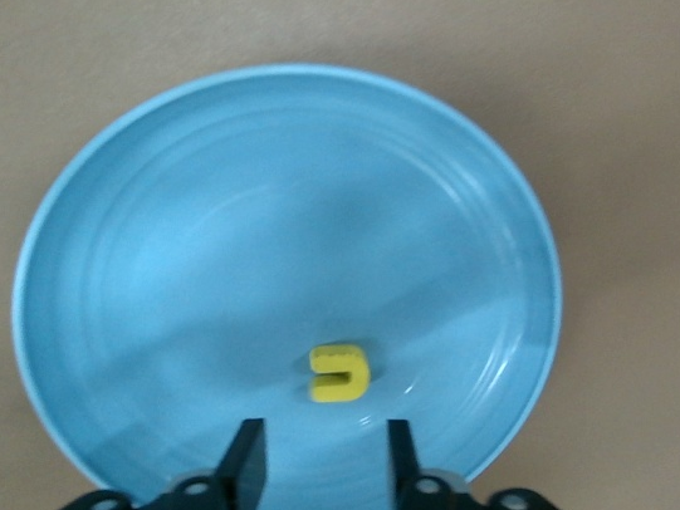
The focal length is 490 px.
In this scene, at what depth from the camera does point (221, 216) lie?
0.178 metres

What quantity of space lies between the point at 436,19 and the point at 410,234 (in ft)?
0.251

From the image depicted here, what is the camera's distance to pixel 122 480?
0.624 ft

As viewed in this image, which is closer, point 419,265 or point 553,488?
point 419,265

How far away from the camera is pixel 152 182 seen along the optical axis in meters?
0.169

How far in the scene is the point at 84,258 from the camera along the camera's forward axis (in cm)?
17.3

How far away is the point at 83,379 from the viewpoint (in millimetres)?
184

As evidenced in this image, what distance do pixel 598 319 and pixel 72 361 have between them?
8.62 inches

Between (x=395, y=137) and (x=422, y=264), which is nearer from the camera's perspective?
(x=395, y=137)

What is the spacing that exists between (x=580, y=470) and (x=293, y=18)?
250 millimetres

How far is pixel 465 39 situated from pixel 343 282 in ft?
0.326

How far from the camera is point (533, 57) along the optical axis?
0.576 ft

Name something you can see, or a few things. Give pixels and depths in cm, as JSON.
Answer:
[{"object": "blue plate", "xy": [140, 269], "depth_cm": 18.1}]

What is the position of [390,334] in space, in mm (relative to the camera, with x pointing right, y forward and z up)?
(21, 202, -33)

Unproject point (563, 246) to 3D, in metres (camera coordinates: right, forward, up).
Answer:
(0.095, 0.202, 0.003)

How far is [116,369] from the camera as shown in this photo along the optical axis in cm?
18.9

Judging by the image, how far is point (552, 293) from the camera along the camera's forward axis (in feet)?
0.596

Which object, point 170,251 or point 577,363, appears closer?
point 170,251
